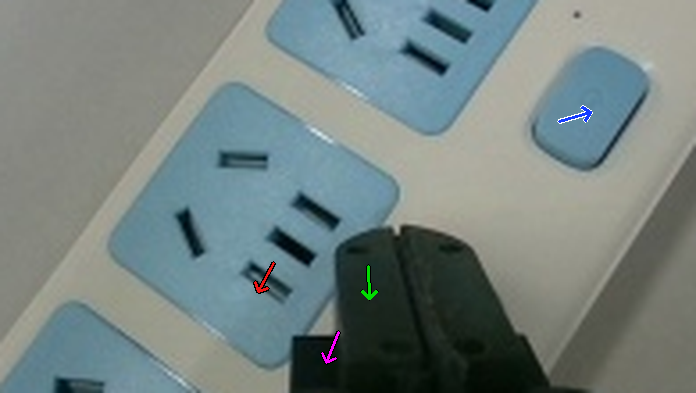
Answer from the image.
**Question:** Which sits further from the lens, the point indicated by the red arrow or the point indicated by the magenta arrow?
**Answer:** The point indicated by the red arrow

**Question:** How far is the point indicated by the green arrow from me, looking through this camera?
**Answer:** Roughly 8.4 cm

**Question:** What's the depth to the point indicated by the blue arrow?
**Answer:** Roughly 11.5 cm

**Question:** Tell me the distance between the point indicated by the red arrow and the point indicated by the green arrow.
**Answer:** Roughly 3.4 cm

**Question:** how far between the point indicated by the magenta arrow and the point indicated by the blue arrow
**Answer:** Roughly 5.7 cm

